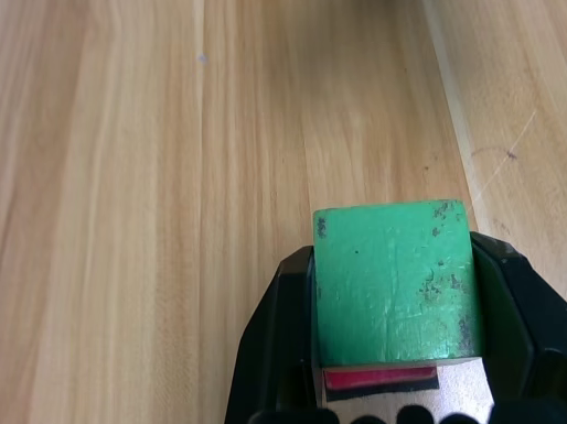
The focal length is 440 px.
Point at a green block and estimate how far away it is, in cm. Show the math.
Location: (397, 302)
Edge pixels: (390, 205), (402, 363)
Span in the image = sqrt((402 - 390)^2 + (363 - 205)^2) = 158 px
Actual span ≈ 4.0 cm
Depth = focal length * actual span / span in the image = 440 * 4.0 / 158 = 11.1 cm
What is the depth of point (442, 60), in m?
0.250
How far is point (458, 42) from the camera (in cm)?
25.4
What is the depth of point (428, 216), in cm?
11.4
